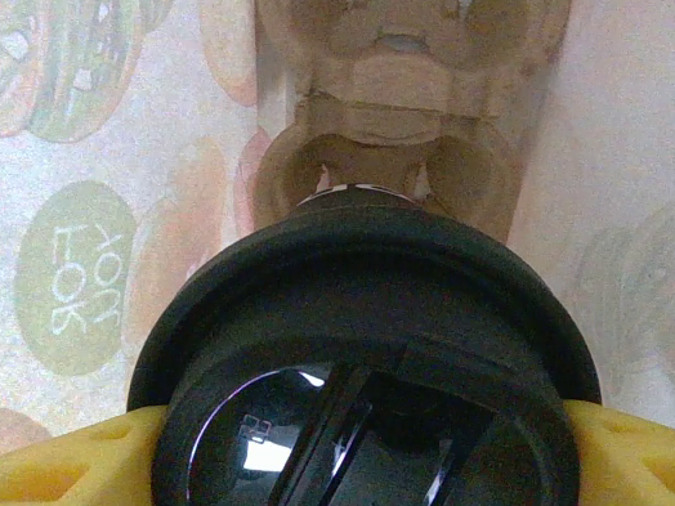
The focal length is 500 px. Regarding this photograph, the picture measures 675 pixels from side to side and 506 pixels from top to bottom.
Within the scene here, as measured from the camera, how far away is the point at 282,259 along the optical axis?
3.16 inches

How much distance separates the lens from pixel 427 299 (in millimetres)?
75

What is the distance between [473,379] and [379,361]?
0.013 m

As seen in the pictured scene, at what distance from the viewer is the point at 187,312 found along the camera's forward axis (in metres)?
0.082

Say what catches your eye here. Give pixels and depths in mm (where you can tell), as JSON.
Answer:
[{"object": "carrier", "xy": [389, 125]}, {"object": "coffee", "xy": [363, 357], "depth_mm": 67}]

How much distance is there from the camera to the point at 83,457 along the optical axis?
7.4cm

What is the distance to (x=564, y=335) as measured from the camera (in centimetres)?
8.4

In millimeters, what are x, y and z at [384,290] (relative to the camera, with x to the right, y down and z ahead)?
(7, 6, 75)

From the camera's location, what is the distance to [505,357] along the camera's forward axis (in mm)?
70

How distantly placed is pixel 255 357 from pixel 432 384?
0.079 feet

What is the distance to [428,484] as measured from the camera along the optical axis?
0.078 metres

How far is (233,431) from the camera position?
0.078m

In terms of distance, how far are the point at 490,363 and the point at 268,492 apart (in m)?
0.041

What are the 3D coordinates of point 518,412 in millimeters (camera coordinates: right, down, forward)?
(25, 22, 69)
